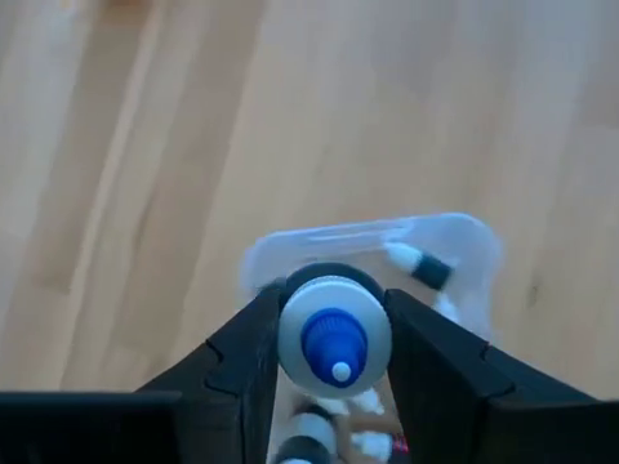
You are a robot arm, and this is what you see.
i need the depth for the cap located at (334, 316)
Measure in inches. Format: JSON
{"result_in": 3.5}
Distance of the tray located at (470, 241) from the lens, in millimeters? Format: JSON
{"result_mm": 304}
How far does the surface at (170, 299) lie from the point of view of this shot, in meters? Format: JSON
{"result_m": 0.311}
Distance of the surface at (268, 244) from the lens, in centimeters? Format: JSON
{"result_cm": 31.0}
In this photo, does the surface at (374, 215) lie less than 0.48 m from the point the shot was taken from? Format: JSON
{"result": true}
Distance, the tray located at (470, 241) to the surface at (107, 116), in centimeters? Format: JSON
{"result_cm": 29.5}
